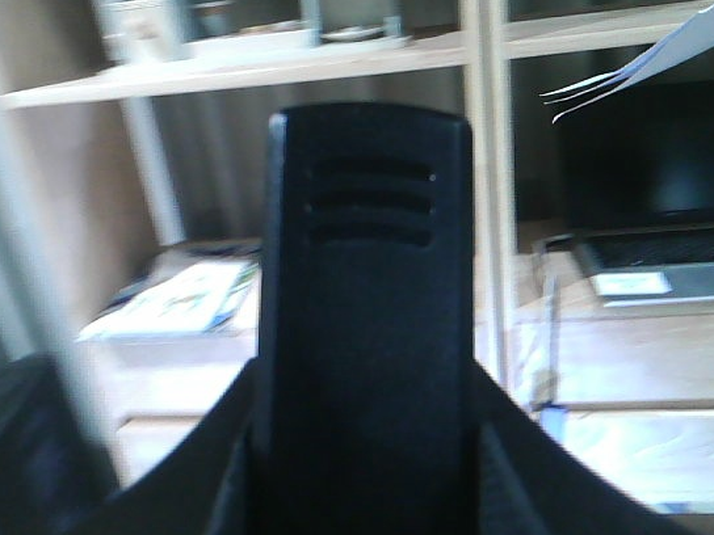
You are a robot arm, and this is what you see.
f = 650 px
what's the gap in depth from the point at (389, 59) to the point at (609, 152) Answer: Around 288 millimetres, I think.
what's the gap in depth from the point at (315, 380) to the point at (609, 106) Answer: Around 893 millimetres, I think.
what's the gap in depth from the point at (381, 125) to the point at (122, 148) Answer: Around 924 millimetres, I think.
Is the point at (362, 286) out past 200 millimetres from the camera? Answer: no
